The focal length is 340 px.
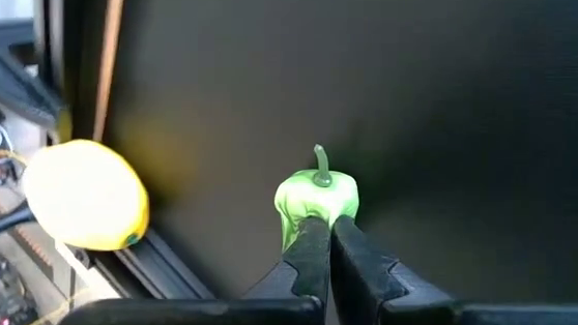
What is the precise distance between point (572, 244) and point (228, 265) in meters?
0.155

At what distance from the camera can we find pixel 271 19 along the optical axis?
11.3cm

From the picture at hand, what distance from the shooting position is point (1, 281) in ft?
12.611

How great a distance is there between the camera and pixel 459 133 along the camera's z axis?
0.095m

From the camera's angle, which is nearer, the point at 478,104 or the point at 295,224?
the point at 478,104

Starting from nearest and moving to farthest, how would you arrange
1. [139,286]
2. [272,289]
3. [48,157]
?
[272,289] → [48,157] → [139,286]

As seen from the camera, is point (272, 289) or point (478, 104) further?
point (478, 104)

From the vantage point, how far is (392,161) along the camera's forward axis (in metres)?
0.110

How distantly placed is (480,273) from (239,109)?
0.106 metres

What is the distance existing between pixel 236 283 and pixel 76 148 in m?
0.110

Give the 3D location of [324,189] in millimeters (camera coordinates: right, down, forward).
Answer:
(12, 9, 113)

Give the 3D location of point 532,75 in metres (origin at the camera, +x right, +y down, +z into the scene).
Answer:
(0.060, -0.022, 0.080)

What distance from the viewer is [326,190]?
11.3 centimetres

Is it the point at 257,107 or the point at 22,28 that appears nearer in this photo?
the point at 257,107

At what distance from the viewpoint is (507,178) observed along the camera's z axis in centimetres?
9.3

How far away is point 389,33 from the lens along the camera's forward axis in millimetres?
95

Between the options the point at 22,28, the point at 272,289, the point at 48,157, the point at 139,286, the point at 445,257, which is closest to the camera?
the point at 272,289

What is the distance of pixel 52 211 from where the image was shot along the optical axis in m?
0.165

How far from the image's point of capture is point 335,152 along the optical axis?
12.1cm

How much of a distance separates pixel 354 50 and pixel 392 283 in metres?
0.069

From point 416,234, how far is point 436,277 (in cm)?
1.9

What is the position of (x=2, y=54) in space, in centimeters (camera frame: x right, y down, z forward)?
(-14.7, -5.6, 17.8)
